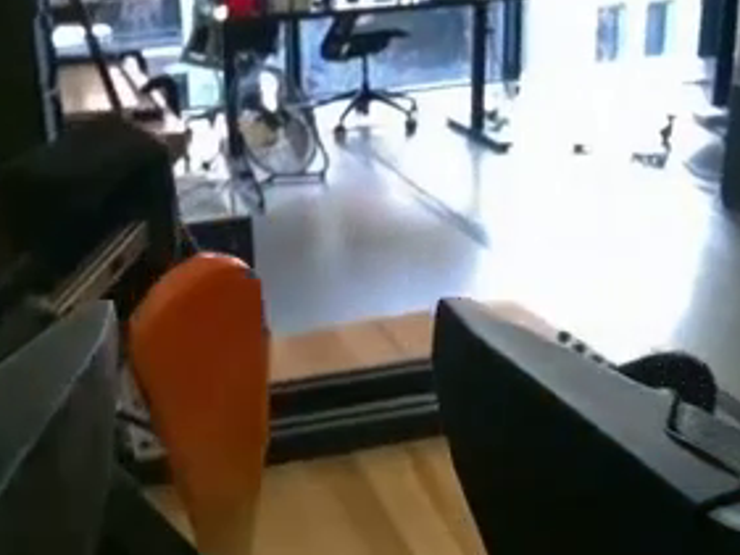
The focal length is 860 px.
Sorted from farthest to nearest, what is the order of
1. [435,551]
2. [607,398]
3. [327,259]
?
[327,259] → [435,551] → [607,398]

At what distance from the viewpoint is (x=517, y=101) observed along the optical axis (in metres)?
4.580

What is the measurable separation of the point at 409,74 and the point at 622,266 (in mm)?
1850

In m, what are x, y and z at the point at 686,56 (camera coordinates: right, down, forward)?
(1.591, -1.145, 4.654)

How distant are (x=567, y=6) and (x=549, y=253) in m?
1.999

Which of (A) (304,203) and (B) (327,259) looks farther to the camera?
(A) (304,203)

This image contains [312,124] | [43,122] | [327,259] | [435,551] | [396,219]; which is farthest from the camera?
[312,124]

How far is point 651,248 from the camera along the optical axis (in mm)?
3164

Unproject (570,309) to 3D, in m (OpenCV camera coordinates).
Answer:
(0.578, 0.086, 2.720)

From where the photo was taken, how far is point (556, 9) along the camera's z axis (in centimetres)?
455.8

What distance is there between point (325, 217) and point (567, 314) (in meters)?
1.155

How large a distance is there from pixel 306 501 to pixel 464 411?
45.6cm

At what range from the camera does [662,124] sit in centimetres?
422.6

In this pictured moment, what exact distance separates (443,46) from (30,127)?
13.665ft

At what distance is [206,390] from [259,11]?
3.909 meters

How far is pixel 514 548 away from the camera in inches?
3.68

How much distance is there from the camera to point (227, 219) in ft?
7.095

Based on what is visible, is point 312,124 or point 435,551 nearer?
point 435,551

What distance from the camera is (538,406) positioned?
8.7 cm

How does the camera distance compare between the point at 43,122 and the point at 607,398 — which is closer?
the point at 607,398

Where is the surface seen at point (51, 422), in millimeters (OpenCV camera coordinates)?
(-27, 12, 71)

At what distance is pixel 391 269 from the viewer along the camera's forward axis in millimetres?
2994

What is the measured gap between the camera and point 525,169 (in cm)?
405.6
